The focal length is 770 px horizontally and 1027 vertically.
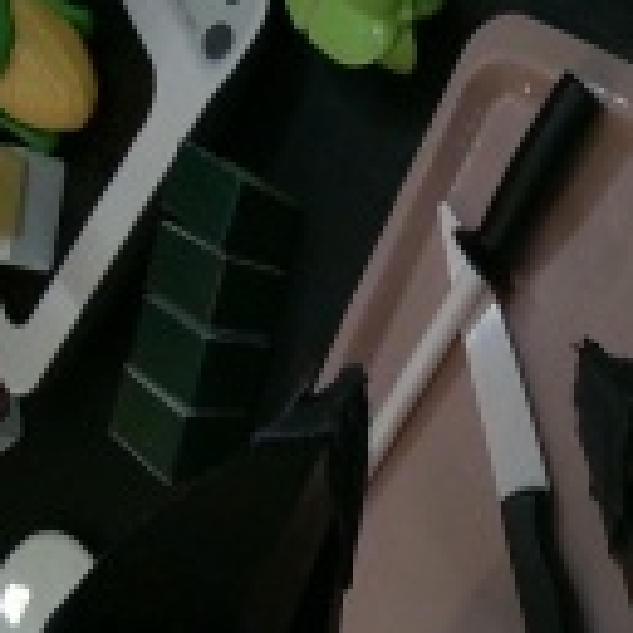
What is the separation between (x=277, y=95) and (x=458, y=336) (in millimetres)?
114

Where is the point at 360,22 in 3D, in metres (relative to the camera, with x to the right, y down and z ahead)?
(0.015, -0.074, 0.257)

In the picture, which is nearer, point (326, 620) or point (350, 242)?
point (326, 620)

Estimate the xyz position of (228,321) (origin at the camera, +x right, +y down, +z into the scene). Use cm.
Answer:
(-3.1, 0.1, 28.6)

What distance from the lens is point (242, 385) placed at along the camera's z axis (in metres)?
0.298

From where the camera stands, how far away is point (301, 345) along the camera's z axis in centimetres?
29.2

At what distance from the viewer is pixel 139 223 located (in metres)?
0.322

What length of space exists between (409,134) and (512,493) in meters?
0.104

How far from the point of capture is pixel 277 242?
29.5 centimetres

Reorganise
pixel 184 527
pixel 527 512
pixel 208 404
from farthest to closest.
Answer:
pixel 208 404, pixel 527 512, pixel 184 527

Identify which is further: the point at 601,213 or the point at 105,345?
the point at 105,345

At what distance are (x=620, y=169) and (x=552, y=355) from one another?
4.8 centimetres

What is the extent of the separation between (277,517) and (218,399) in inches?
7.78

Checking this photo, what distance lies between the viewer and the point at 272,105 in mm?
315

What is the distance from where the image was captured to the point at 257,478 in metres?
0.104

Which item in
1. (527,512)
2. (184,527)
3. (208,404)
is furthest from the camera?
(208,404)

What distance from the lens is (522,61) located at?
9.46 inches

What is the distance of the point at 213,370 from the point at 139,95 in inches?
3.81

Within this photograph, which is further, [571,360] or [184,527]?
[571,360]

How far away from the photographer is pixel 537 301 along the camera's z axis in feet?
0.775

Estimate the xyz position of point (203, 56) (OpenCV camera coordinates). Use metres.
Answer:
(-0.042, -0.075, 0.304)

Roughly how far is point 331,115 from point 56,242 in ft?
0.442

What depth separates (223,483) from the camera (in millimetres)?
104
